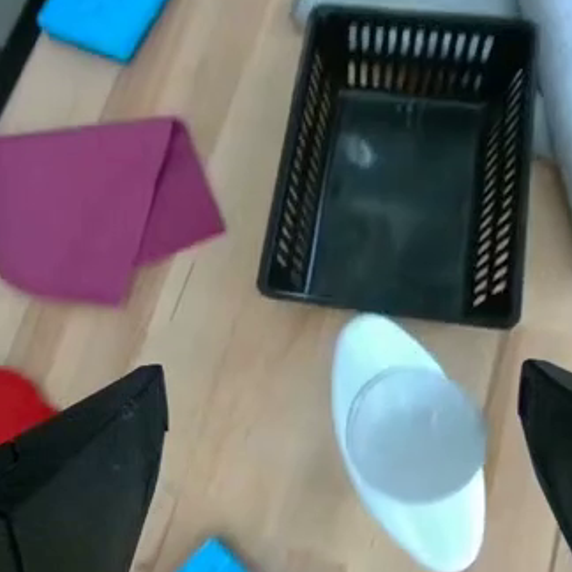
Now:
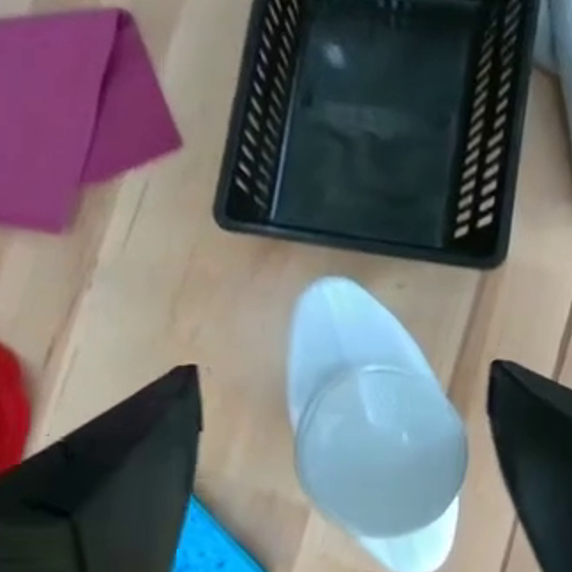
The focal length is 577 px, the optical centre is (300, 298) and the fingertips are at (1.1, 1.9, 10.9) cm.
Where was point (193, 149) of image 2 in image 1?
[235, 233]
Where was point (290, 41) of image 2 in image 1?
[321, 141]
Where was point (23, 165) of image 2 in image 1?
[86, 248]
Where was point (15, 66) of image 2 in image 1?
[83, 165]
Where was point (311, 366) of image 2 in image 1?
[352, 385]
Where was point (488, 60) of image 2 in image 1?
[493, 153]
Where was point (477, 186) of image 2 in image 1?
[491, 258]
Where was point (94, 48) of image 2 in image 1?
[151, 150]
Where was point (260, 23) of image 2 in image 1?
[297, 126]
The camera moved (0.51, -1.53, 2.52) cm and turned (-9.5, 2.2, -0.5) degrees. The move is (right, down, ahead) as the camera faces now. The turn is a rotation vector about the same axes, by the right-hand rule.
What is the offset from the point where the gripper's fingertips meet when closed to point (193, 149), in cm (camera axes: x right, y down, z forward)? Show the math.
In image 1: (235, 233)
Lens distortion: small
With the camera's turn undone = (235, 233) rotated by (9.5, -2.2, 0.5) degrees = (211, 132)
Disparity in x = 211 - 193 = 18 px
Pixels from centre = 211 - 300 = -89 px
Depth = (focal length * move right - pixels from centre * move ahead) / disparity = (577 * 0.51 - (-89) * 2.52) / 18 = (294.27 - (-224.28)) / 18 = 518.55 / 18 = 28.8 cm
Right of the camera = (x - centre x) * depth / focal length = (193 - 300) * 28.8 / 577 = -5.3 cm
Down from the camera = (y - centre y) * depth / focal length = (149 - 298) * 28.8 / 577 = -7.4 cm
From the fingertips = (right, down, depth) - fingertips = (-5.3, -7.4, 28.8) - (1.1, 1.9, 10.9) = (-6.4, -9.3, 17.9) cm
Between the fingers? no
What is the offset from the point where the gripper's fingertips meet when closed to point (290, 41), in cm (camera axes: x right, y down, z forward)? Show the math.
In image 1: (321, 141)
Lens distortion: small
With the camera's turn undone = (321, 141) rotated by (9.5, -2.2, 0.5) degrees = (301, 33)
Disparity in x = 301 - 290 = 11 px
Pixels from centre = 301 - 300 = 1 px
Depth = (focal length * move right - pixels from centre * move ahead) / disparity = (577 * 0.51 - 1 * 2.52) / 11 = (294.27 - 2.52) / 11 = 291.75 / 11 = 26.5 cm
Right of the camera = (x - centre x) * depth / focal length = (290 - 300) * 26.5 / 577 = -0.5 cm
Down from the camera = (y - centre y) * depth / focal length = (41 - 298) * 26.5 / 577 = -11.8 cm
From the fingertips = (right, down, depth) - fingertips = (-0.5, -11.8, 26.5) - (1.1, 1.9, 10.9) = (-1.6, -13.7, 15.6) cm
Between the fingers? no
